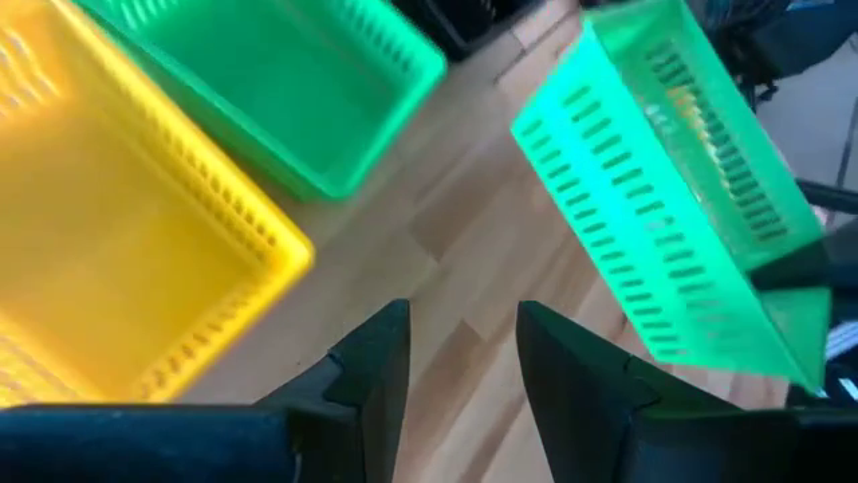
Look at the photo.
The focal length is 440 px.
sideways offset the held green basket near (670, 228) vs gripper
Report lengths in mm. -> Should be 85 millimetres to the right.
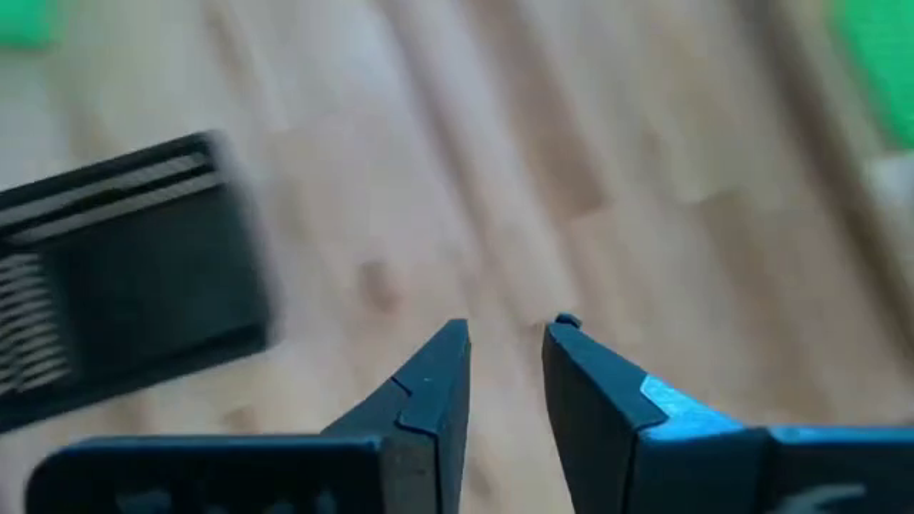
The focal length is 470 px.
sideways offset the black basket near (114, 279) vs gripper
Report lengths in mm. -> Should be 221 millimetres to the left.
